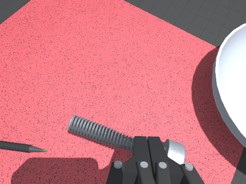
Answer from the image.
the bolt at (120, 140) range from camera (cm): 19.0
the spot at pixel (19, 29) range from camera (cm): 27.6
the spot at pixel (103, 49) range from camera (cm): 26.7
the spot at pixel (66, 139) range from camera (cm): 21.4
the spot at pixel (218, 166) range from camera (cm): 20.8
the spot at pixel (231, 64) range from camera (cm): 24.5
